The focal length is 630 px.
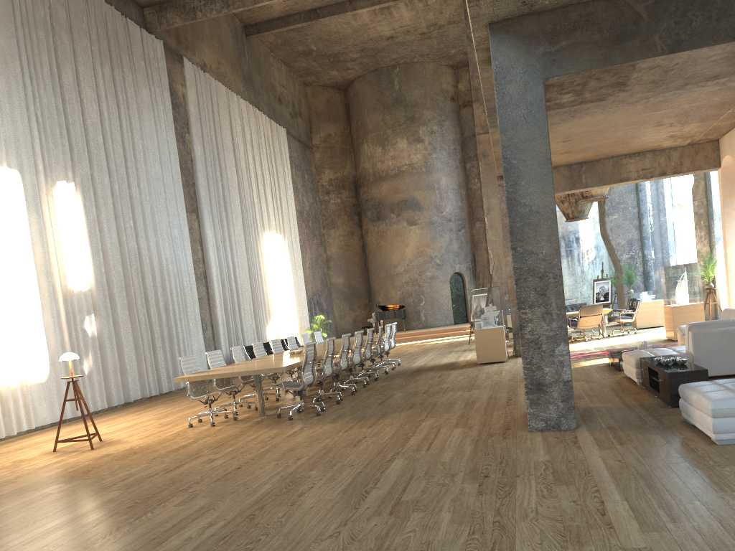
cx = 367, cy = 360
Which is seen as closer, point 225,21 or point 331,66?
point 225,21

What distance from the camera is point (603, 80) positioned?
19.7 feet

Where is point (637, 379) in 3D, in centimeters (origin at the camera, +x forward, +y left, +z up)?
(805, -344, -24)

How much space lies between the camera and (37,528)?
483cm

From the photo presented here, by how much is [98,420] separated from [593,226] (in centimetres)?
2168

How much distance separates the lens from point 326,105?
28241 mm

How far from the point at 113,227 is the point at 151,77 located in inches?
179

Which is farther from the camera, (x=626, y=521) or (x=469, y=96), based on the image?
(x=469, y=96)

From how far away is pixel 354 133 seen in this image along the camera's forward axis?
28.6 meters

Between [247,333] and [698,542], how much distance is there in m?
16.8

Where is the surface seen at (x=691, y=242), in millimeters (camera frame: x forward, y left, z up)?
(29691, -15254, 5586)

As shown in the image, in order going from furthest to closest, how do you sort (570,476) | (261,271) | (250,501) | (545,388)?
(261,271), (545,388), (250,501), (570,476)

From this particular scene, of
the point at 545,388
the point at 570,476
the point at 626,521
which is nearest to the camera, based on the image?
the point at 626,521

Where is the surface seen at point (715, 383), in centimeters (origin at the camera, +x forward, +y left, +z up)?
(548, -302, -20)

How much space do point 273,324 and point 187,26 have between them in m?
9.02

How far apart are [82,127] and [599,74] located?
10394 millimetres

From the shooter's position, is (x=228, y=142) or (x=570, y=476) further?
(x=228, y=142)

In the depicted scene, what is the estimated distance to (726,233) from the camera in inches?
491

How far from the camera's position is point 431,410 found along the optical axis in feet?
26.4

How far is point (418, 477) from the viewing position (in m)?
4.98

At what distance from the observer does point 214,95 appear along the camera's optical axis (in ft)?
60.5

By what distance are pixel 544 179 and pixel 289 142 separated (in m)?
20.9

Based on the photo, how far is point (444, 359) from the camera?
1504cm
